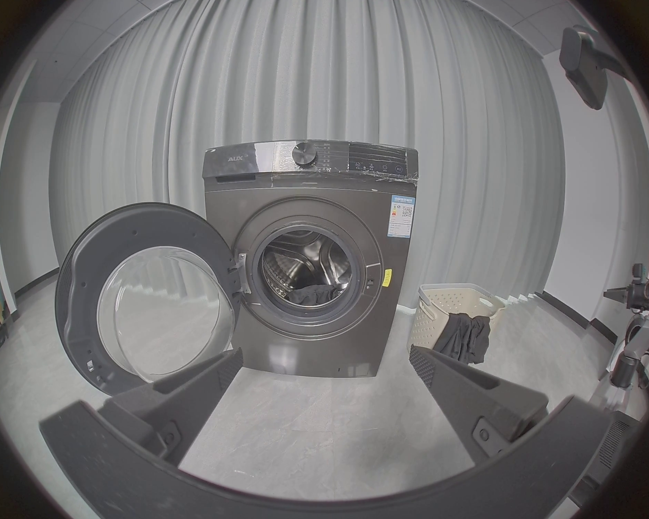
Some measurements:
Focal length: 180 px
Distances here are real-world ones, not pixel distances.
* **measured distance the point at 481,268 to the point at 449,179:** 72.7 cm
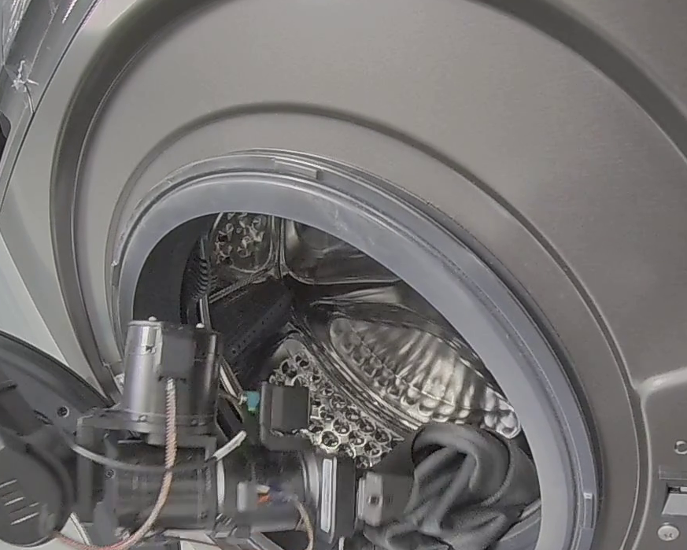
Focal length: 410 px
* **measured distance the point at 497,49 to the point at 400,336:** 45.7 cm
